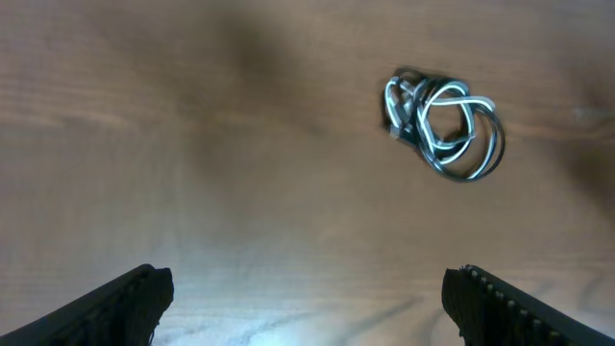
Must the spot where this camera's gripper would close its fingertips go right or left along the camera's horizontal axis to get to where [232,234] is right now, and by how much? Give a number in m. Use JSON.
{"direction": "left", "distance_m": 0.073}

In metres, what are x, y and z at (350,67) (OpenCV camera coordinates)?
(0.045, -0.119, 0.350)

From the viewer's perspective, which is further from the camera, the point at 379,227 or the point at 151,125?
the point at 379,227

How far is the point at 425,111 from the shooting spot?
337mm

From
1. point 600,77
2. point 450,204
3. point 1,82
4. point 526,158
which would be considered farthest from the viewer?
point 600,77

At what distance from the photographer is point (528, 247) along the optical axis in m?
0.386

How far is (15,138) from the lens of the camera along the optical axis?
10.17 inches

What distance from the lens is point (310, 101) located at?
333 millimetres

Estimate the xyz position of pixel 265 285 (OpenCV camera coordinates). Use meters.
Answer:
(-0.042, 0.107, 0.298)

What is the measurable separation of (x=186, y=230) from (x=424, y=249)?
25.0 centimetres

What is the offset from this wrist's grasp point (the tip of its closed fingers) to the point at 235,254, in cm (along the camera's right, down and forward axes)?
(-6.9, 4.2, 19.9)

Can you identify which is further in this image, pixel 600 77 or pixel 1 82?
pixel 600 77

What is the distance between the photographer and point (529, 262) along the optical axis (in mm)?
383

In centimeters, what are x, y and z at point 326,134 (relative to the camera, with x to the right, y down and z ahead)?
(1.7, -4.2, 33.3)

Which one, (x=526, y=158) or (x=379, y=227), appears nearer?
(x=379, y=227)

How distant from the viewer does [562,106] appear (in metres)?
0.431

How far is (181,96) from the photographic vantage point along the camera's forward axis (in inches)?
11.73

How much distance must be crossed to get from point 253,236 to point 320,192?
0.264 ft

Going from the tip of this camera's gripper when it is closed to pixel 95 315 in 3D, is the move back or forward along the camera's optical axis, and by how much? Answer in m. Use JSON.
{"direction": "back", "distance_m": 0.027}

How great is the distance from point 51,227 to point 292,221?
206 mm

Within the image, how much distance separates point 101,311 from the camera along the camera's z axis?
70 millimetres

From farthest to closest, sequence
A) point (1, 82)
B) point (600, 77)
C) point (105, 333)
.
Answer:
point (600, 77) → point (1, 82) → point (105, 333)

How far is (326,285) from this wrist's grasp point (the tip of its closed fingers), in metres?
0.232

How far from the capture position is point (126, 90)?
0.937 ft

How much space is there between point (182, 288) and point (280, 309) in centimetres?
9.2

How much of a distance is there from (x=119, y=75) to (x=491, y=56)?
43.7 centimetres

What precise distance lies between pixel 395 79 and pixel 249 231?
23.1 centimetres
